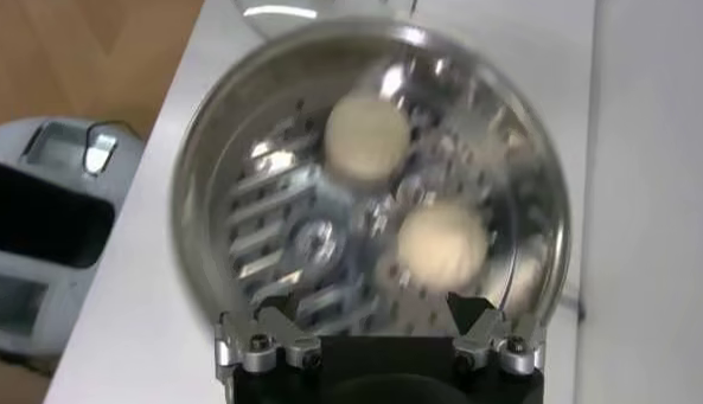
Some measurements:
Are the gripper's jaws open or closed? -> They are open.
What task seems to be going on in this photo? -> A gripper seems to be handling pale, round bun-like items in a metal steamer.
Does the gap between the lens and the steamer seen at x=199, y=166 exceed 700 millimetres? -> No.
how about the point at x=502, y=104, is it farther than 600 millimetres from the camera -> No.
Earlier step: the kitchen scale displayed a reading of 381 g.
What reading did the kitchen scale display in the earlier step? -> 381 g
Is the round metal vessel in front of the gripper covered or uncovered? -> Uncovered
